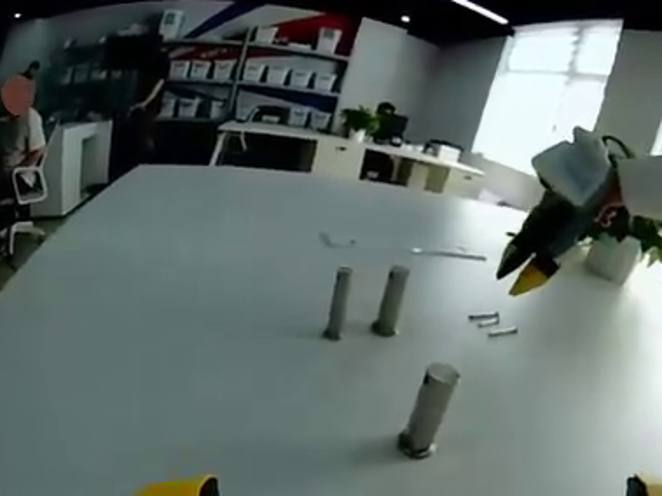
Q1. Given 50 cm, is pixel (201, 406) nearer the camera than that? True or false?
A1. True

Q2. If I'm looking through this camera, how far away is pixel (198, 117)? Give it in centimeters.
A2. About 493.7 cm

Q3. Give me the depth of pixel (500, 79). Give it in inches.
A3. About 154.9 in

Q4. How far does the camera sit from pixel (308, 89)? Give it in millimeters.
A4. About 5184 mm

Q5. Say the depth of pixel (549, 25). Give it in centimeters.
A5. About 307.8 cm

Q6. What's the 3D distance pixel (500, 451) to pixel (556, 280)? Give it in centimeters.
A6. About 51.7 cm

